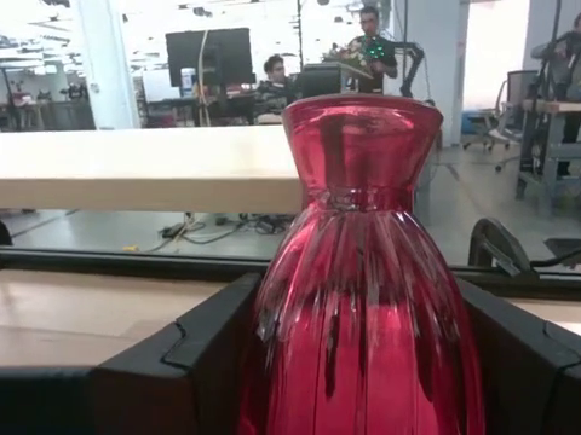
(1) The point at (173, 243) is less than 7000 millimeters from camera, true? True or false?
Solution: True
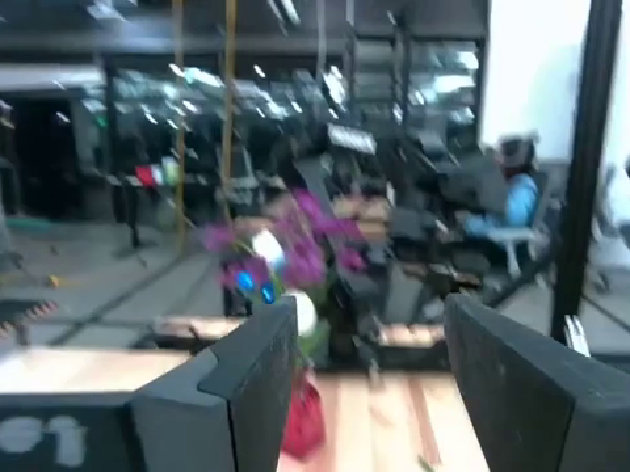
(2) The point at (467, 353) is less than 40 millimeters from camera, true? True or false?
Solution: False
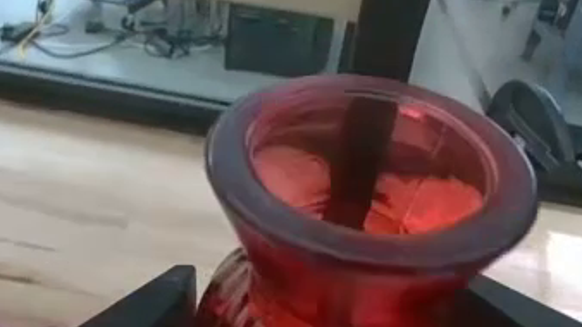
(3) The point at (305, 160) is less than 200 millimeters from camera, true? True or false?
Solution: True
